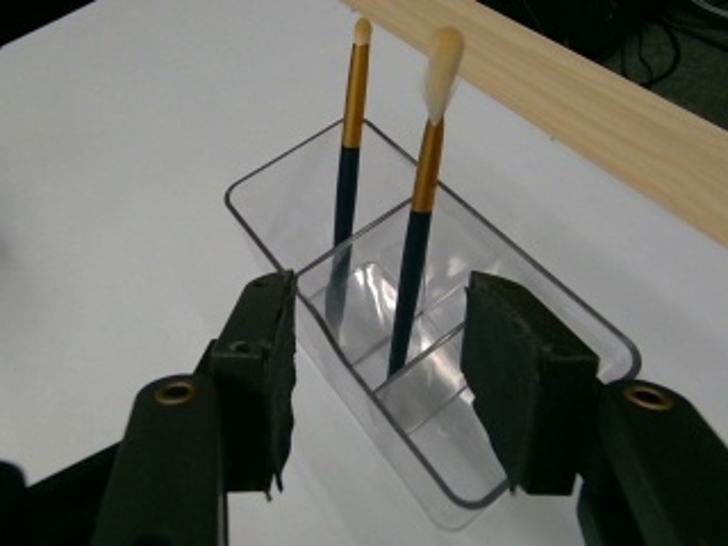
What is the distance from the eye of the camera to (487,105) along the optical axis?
337mm

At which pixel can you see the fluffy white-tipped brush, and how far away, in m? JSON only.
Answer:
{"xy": [424, 194], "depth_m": 0.163}

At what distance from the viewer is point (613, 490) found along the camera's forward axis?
6.8cm

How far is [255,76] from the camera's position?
37.5 cm

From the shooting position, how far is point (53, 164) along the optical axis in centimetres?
34.8

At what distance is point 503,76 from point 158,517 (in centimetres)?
40.1

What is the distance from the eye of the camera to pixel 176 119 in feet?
1.177

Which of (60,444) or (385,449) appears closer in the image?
(385,449)

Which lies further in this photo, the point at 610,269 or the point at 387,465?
the point at 610,269

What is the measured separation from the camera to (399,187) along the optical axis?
0.618 ft

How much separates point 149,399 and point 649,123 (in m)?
0.385

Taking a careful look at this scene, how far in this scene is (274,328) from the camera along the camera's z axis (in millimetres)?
78

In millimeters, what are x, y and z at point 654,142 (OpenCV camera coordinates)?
(194, -88, 344)

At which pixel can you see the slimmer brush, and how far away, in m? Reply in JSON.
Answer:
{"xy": [346, 137], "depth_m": 0.183}

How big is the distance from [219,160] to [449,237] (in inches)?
8.12

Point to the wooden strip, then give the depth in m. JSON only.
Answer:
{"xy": [635, 126], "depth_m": 0.352}

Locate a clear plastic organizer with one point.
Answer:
(578, 331)

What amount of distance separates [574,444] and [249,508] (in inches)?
7.01

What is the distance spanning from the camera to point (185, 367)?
0.252 meters

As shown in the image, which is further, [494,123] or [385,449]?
[494,123]

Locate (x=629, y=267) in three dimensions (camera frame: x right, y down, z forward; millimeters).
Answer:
(136, -3, 263)
